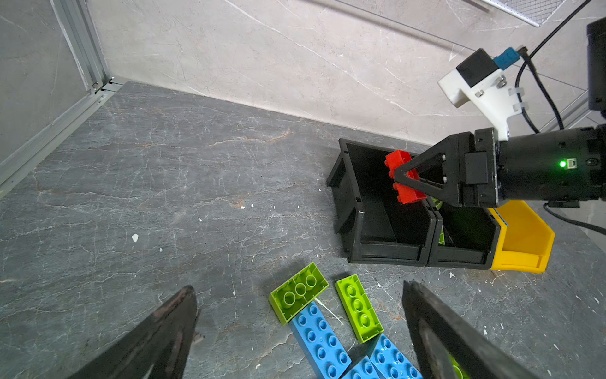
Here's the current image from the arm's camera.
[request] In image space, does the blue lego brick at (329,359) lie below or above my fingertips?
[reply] In the picture, the blue lego brick at (329,359) is below the fingertips.
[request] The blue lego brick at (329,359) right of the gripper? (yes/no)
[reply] yes
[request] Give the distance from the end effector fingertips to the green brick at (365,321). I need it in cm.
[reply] 20.3 centimeters.
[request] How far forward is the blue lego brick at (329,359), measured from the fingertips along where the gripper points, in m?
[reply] Around 0.051 meters to go.
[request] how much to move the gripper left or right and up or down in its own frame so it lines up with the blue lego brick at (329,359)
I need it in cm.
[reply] Shift 2.7 centimeters right and 15.5 centimeters down.
